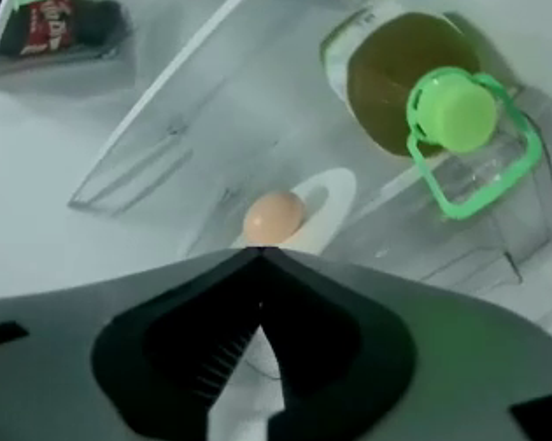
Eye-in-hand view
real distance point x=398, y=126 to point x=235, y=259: 11 centimetres
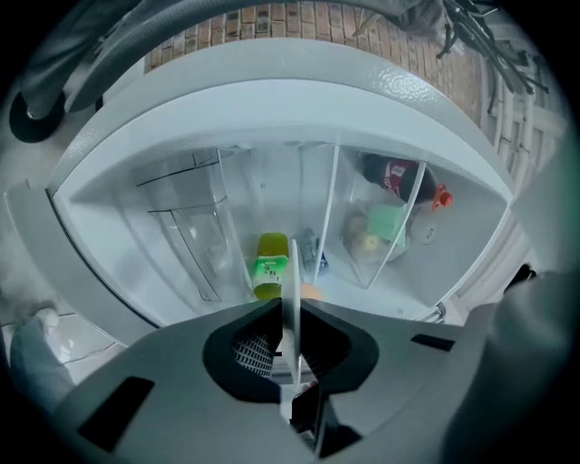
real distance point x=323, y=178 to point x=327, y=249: 28 centimetres
